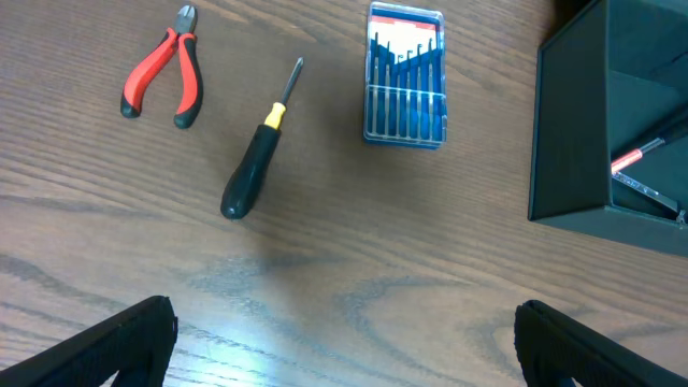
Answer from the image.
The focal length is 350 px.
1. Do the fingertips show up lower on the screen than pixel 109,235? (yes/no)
Yes.
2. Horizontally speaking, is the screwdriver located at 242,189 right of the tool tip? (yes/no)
no
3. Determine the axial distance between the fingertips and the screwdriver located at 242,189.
It's 0.163 m.
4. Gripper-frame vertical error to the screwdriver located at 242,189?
It's 0.039 m down in the gripper's frame.
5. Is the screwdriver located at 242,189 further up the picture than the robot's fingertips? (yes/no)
Yes.
